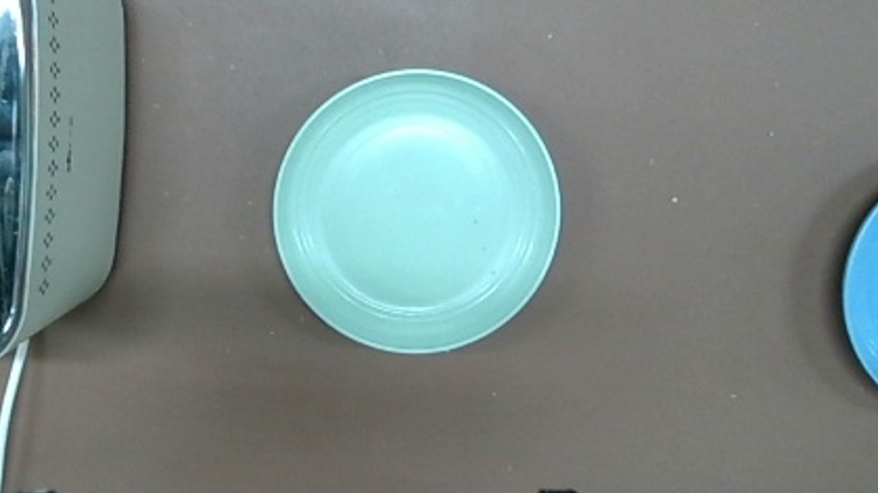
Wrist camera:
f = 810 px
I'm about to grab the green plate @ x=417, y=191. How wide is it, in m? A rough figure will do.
Looks like 0.20 metres.
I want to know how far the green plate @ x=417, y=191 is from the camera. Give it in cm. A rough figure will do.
Close to 58 centimetres.
